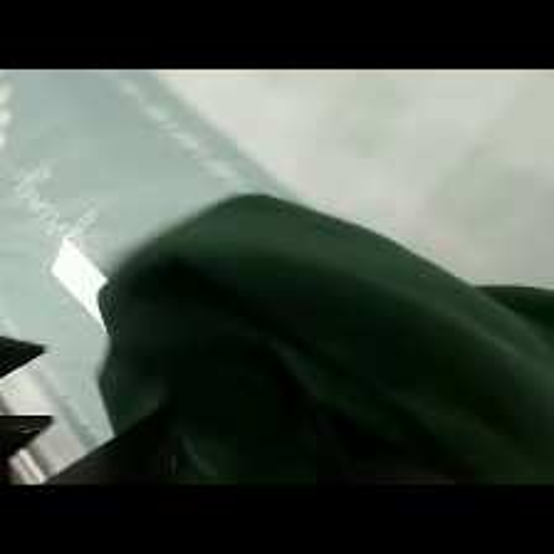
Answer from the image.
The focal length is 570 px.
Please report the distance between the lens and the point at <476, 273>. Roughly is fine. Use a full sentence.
Relative to the camera, the point at <476, 273> sits at a depth of 298 mm.
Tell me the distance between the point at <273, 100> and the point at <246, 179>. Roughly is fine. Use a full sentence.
The distance from the point at <273, 100> to the point at <246, 179> is 52 mm.
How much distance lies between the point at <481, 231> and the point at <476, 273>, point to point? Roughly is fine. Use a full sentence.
As the crow flies, the point at <481, 231> to the point at <476, 273> is 22 mm.
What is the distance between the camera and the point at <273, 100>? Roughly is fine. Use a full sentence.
The distance between the lens and the point at <273, 100> is 354 mm.
